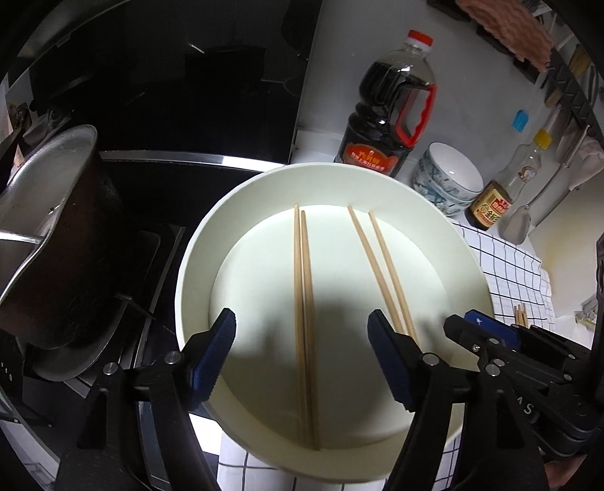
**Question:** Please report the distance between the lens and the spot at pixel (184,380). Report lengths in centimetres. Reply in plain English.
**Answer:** From the lens, the spot at pixel (184,380) is about 6.5 cm away.

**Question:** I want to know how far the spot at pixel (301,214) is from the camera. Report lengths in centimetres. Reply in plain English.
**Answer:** The spot at pixel (301,214) lies at roughly 26.0 cm from the camera.

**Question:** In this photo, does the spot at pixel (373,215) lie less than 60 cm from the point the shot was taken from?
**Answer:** Yep

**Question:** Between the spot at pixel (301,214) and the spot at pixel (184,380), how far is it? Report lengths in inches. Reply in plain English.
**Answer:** The distance from the spot at pixel (184,380) to the spot at pixel (301,214) is 8.6 in.

